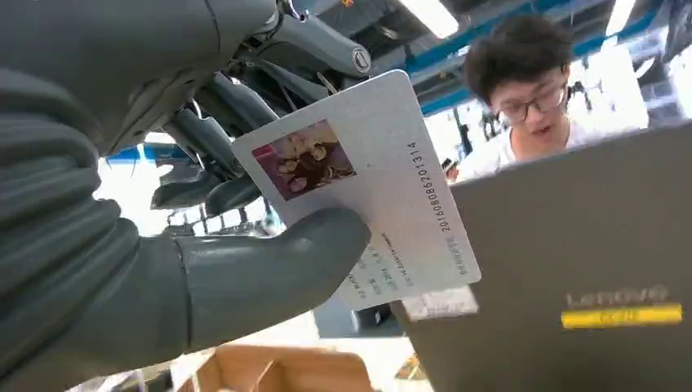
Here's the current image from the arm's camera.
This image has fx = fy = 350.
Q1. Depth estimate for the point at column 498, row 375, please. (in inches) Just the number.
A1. 13.3

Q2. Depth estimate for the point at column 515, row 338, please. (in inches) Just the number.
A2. 12.4

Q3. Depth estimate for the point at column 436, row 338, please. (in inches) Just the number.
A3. 13.5

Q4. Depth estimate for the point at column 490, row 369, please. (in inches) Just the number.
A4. 13.3

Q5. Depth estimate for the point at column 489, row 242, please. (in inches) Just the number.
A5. 11.3

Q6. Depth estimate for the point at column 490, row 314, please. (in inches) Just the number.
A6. 12.3

